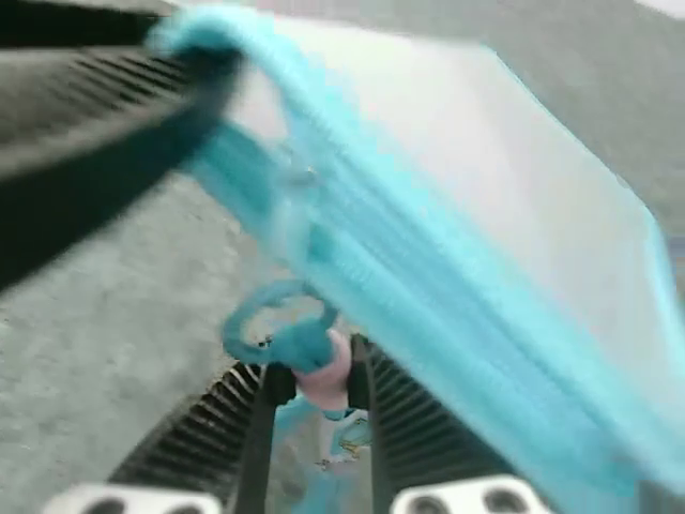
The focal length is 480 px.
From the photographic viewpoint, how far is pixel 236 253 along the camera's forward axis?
22.8cm

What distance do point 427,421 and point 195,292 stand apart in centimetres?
15.0

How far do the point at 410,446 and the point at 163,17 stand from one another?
3.70 inches

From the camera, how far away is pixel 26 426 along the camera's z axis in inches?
7.38

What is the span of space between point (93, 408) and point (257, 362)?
0.378 ft

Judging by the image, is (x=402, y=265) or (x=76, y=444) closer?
(x=402, y=265)

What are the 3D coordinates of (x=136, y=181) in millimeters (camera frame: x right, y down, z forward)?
(-31, -11, 70)

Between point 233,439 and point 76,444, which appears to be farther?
point 76,444

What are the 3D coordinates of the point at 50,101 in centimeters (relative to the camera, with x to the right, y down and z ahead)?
(-4.0, -2.1, 6.5)

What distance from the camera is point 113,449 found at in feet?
0.60

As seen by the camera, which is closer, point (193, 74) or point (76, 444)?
point (193, 74)

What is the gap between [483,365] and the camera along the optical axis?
0.10m

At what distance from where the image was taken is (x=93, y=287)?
21.9 cm

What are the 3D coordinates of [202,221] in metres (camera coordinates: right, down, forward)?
(-0.074, -0.018, 0.238)

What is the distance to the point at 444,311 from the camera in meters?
0.10

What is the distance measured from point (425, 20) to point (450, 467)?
0.34 m

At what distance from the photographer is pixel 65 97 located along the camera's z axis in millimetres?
67

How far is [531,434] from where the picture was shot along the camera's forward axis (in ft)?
0.34

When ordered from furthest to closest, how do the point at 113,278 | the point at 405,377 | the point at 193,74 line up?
the point at 113,278, the point at 405,377, the point at 193,74

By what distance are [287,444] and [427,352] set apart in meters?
0.11

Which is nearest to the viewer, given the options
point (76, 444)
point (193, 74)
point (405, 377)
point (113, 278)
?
point (193, 74)

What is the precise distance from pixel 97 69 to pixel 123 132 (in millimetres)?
17

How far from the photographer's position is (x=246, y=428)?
0.09 metres
